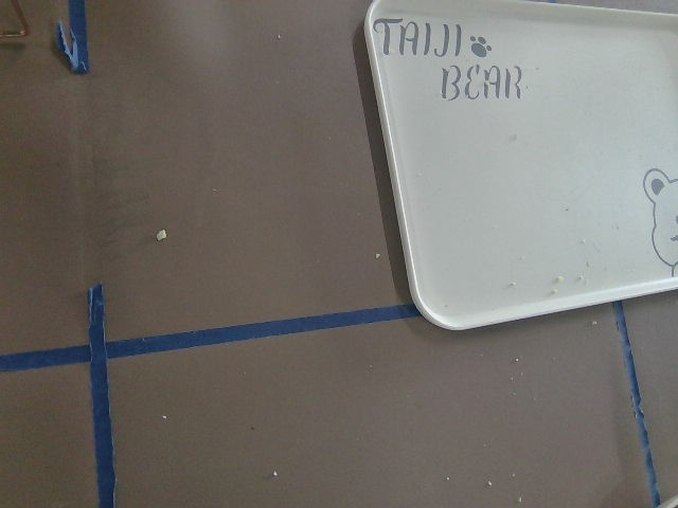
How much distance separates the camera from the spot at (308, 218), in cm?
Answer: Approximately 34.0 centimetres.
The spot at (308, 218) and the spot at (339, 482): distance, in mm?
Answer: Approximately 175 millimetres.
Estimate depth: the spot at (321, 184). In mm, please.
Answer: Approximately 348 millimetres.
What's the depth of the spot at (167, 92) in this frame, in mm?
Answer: Approximately 324 millimetres.
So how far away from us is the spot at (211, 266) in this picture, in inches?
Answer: Approximately 12.4 inches.
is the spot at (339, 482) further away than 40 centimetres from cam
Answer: Nope.
